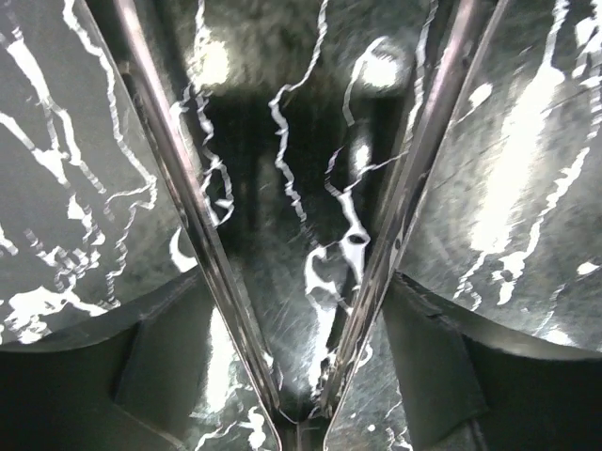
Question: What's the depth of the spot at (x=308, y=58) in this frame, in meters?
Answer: Approx. 0.115 meters

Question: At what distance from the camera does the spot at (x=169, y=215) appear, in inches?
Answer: Approx. 5.6 inches

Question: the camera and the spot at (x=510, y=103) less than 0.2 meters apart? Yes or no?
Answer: Yes

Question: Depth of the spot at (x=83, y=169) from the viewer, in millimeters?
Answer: Approx. 133 millimeters

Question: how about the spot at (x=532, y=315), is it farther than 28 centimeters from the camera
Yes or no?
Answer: No

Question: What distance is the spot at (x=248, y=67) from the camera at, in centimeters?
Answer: Approx. 11.6 centimeters

